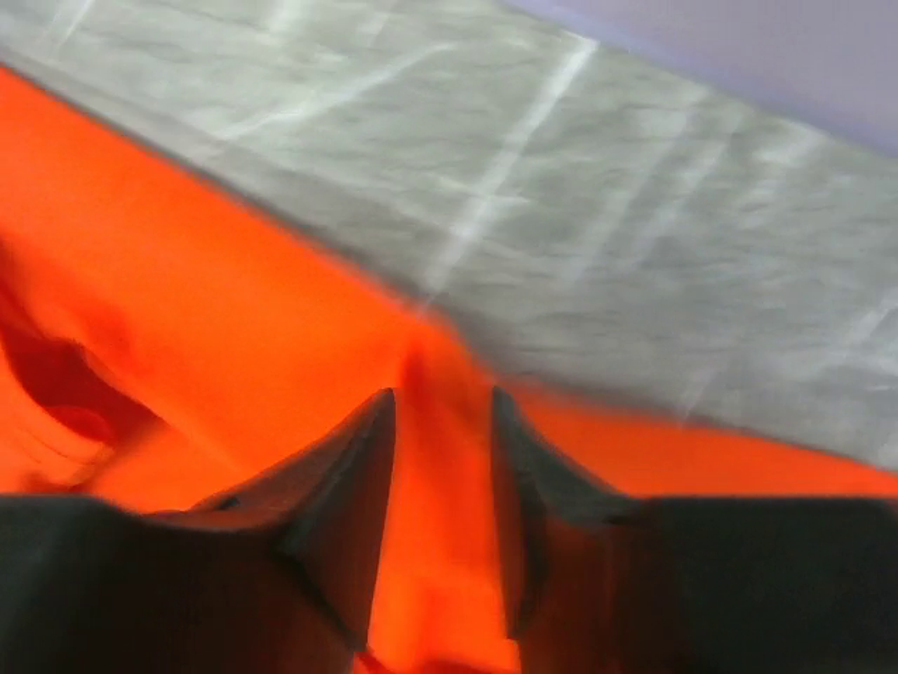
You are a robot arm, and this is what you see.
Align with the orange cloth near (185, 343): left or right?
left
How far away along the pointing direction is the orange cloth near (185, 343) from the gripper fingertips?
4.1 cm
